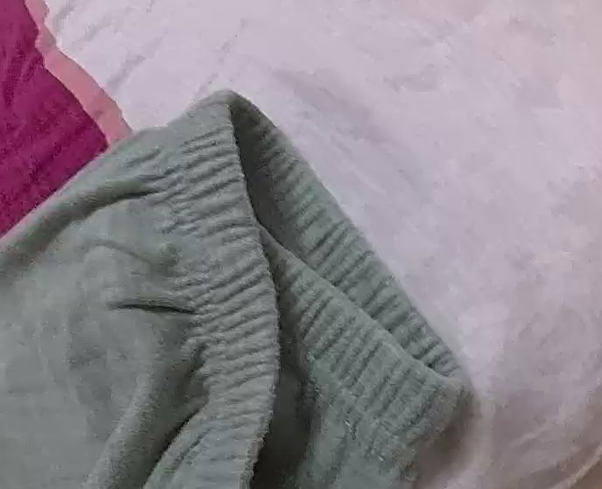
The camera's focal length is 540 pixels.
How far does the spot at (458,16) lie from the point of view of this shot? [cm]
16.3 cm
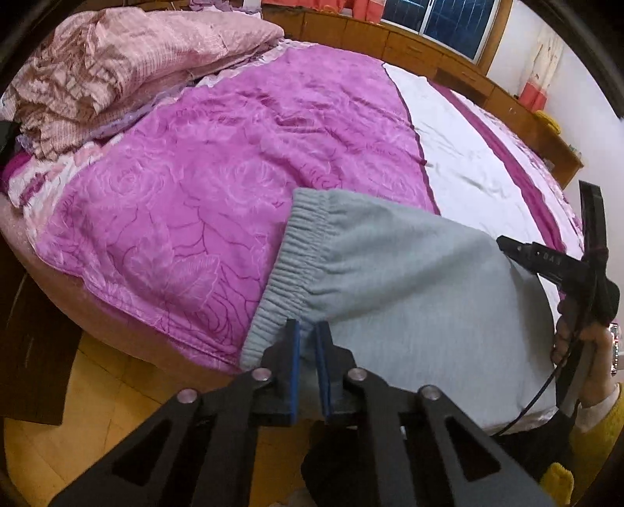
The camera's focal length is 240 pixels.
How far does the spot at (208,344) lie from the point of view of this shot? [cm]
13.7 cm
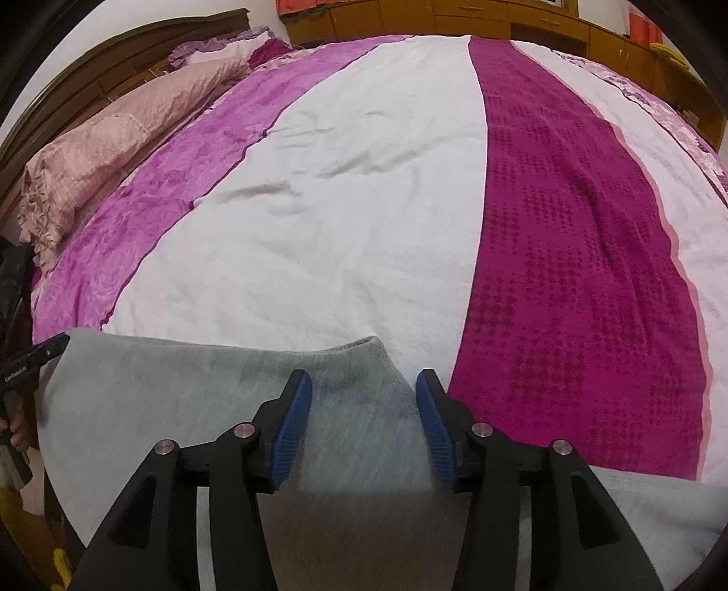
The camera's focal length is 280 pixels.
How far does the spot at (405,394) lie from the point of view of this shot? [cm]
10.1 cm
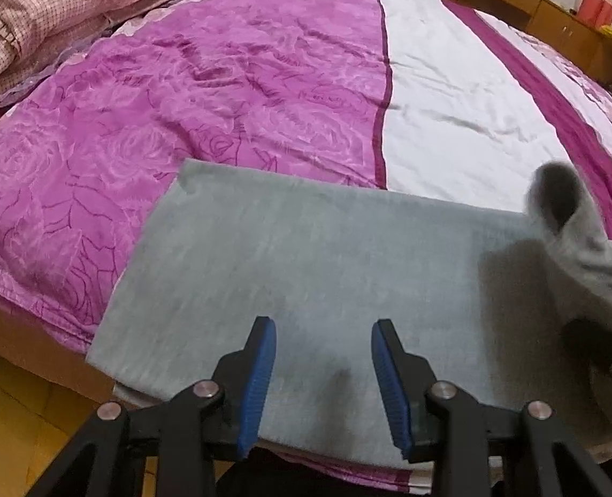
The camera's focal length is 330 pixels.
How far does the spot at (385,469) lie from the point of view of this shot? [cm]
12.9 cm
